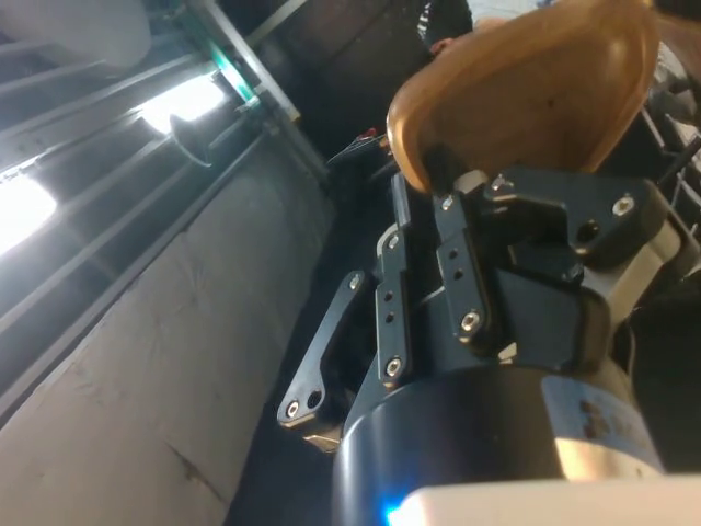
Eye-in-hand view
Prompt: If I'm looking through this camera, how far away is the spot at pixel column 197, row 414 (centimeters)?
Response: 257.4 cm.

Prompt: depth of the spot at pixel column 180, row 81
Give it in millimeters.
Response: 4101 mm.

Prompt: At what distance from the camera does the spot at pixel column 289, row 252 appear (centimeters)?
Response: 410.0 cm.

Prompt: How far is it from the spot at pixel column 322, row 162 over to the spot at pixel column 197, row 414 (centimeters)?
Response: 303.1 cm.

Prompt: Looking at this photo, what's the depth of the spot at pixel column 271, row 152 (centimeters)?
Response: 472.9 cm.

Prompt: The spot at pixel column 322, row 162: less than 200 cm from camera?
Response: Nope.

